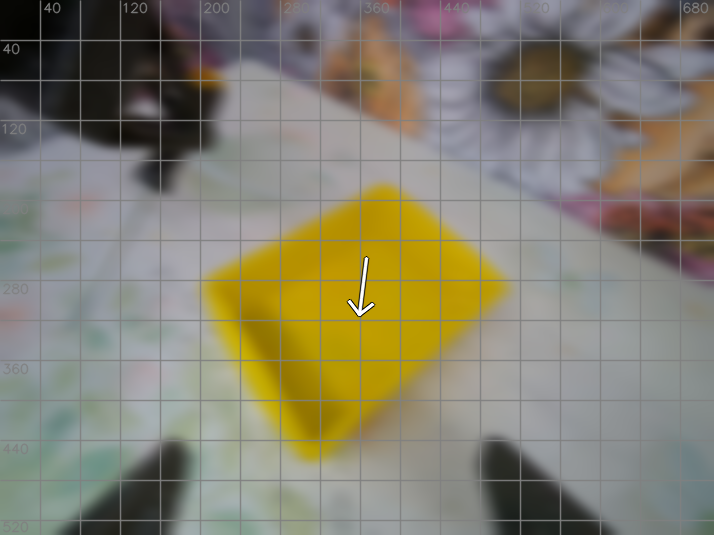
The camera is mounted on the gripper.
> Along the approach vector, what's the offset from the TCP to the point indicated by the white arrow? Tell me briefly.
Approx. 230 mm.
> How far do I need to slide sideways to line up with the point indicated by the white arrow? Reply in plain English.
33 mm to the right to line up with the point indicated by the white arrow.
